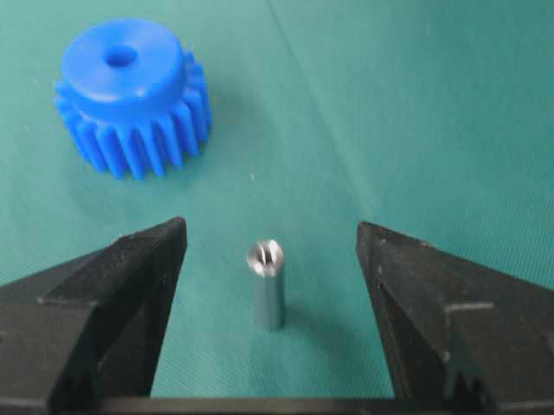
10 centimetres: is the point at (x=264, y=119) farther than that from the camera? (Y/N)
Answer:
Y.
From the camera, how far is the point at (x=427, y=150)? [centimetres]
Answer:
~25.4 centimetres.
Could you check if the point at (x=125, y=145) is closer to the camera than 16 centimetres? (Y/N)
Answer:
N.
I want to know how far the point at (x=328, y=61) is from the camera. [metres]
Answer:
~0.287 metres.
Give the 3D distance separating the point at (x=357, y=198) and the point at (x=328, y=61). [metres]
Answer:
~0.085 metres.
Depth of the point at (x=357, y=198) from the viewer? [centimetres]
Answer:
~24.2 centimetres.
